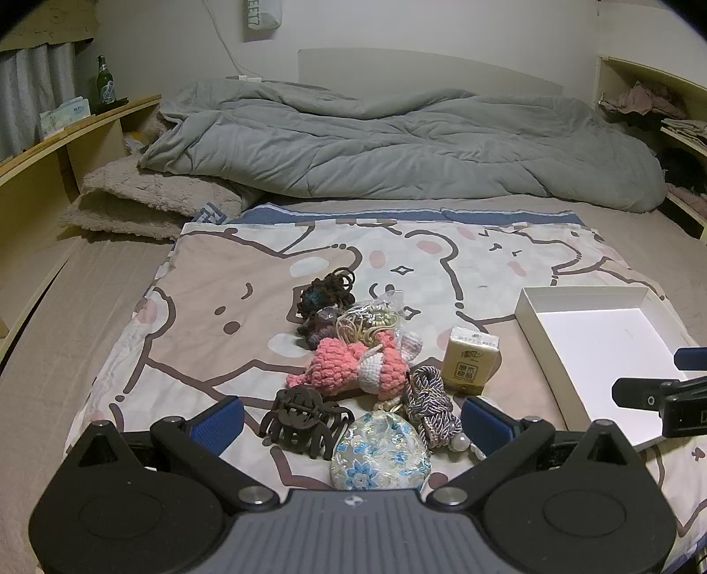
How far does the tissue pack @ (472, 360) lie from the point of view of this shot? Give it in cm. Just the number.
32.9
Could you work out the distance between the surface at (577, 335) and the surface at (149, 378)? Give it in cm. Just the number.
61.2
What's the distance to the bear-print cloth @ (221, 274) from the camera position? Give it in cm. Just the number.
53.2
What's the range from the camera to the beige fleece blanket @ (146, 203)? Give it in cm. Just the number.
59.2
From where the camera sits, does the rumpled grey duvet @ (397, 141) lie nearer than the floral pouch @ (379, 455)? Write 1 for yes and 0 for no.
0
Which is nearest the camera out of the surface at (504, 316) and the surface at (555, 273)?
surface at (504, 316)
